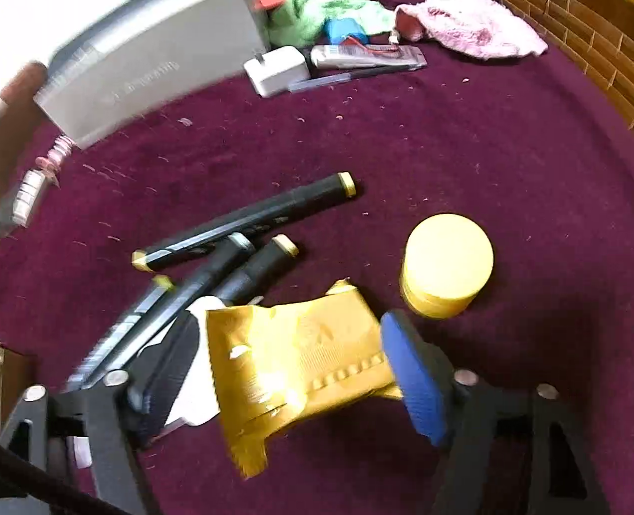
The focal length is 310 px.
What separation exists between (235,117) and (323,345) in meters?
0.208

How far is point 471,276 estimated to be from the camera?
11.2 centimetres

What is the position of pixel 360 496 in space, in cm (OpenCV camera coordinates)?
(2.2, 10.8, 10.7)

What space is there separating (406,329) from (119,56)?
0.329m

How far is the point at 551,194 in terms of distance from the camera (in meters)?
0.146

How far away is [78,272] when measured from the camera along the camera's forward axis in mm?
200

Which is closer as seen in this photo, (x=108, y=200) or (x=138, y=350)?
(x=138, y=350)

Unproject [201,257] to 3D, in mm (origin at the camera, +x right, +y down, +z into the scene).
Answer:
(-70, 0, 178)

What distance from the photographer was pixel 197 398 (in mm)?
117

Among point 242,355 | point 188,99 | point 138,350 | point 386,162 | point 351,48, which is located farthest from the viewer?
point 188,99

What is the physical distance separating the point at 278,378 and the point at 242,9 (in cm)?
28.4

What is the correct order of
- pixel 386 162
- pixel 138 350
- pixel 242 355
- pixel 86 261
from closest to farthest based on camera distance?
1. pixel 242 355
2. pixel 138 350
3. pixel 386 162
4. pixel 86 261

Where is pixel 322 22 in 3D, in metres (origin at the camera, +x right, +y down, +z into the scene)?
(0.012, -0.248, 0.256)

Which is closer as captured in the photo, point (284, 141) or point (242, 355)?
point (242, 355)

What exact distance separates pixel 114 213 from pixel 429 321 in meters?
0.249

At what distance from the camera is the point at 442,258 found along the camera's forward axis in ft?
0.385

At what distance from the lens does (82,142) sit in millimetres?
285

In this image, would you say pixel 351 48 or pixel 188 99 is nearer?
pixel 351 48

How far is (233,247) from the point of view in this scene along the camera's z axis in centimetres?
16.2

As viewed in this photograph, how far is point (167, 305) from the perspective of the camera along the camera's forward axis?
0.152 m

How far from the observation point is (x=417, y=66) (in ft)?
0.707

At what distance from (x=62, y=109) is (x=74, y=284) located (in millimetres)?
220

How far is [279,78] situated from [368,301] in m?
0.195
